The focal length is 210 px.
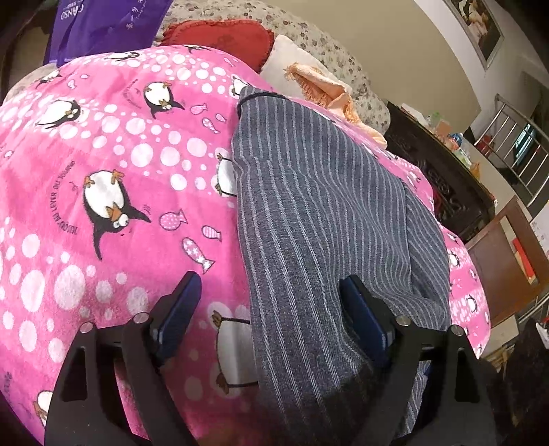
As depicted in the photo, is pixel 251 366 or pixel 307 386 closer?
pixel 307 386

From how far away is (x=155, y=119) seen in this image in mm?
157

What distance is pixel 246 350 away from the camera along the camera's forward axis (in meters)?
0.100

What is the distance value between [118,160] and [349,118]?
763 millimetres

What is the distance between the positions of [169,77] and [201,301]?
238mm

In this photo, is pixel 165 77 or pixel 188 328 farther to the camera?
pixel 165 77

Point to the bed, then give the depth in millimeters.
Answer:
(103,165), 107 millimeters

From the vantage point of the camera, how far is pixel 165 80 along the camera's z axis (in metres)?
0.175

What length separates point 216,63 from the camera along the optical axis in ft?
0.724

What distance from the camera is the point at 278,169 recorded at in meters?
0.144

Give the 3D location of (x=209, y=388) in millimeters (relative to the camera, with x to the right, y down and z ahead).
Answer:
(-31, 80, 77)

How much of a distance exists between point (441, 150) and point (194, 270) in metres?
1.220

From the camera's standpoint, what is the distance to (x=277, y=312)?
0.279 feet

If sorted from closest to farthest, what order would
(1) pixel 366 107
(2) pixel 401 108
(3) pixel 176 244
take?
(3) pixel 176 244, (1) pixel 366 107, (2) pixel 401 108

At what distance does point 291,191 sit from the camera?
13.0cm

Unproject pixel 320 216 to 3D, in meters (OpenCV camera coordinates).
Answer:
(0.029, -0.005, 0.123)

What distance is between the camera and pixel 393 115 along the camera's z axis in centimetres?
110.1

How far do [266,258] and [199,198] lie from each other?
0.241 feet
